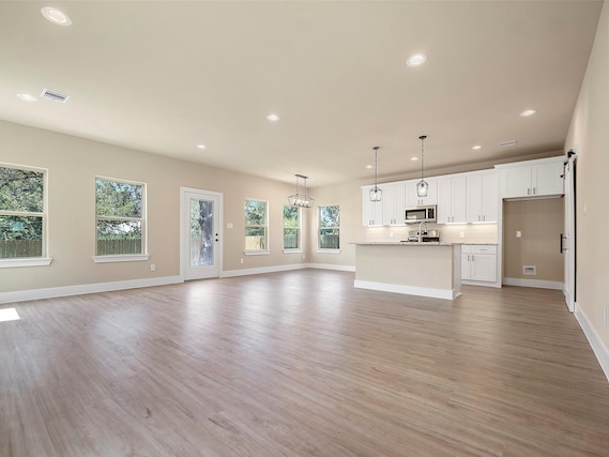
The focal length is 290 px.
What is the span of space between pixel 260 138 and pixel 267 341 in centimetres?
373

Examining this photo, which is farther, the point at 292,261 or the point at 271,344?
the point at 292,261

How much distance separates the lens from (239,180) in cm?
820

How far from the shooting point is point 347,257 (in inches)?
376

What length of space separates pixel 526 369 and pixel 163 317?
3.86 m

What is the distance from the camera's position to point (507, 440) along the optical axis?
1.54 metres

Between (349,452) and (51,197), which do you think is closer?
(349,452)

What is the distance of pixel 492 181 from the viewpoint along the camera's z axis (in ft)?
21.7

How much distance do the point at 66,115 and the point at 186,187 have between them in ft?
9.31

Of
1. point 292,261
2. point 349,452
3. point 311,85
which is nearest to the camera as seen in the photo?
point 349,452

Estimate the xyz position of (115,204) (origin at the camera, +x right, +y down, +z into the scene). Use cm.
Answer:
(-384, -48, 585)

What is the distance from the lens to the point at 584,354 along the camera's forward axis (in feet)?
8.83

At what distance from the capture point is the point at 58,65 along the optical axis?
120 inches

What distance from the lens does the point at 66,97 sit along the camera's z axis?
12.3 ft

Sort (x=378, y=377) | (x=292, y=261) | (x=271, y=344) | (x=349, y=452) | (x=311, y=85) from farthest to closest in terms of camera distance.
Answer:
(x=292, y=261), (x=311, y=85), (x=271, y=344), (x=378, y=377), (x=349, y=452)

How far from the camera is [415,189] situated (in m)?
7.68

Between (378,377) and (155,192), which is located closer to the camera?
(378,377)

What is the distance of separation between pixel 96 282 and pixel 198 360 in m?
4.27

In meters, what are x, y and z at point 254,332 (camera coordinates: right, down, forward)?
(-0.56, 1.14, 3.22)

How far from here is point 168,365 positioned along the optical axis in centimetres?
238

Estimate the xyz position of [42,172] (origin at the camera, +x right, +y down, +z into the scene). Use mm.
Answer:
(-4542, -964, 4968)

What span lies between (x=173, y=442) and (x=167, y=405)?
39 centimetres

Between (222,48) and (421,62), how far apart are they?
6.55ft
